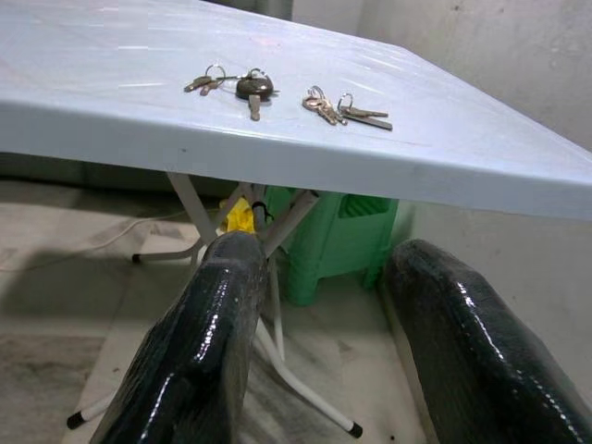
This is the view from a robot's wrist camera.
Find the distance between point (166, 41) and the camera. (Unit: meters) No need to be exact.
0.50

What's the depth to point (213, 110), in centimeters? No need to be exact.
32

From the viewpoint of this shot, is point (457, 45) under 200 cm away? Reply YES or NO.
YES

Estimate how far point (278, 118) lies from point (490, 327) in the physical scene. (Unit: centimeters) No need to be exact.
29

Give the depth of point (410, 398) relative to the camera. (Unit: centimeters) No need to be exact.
95

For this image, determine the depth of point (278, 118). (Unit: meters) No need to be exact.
0.33

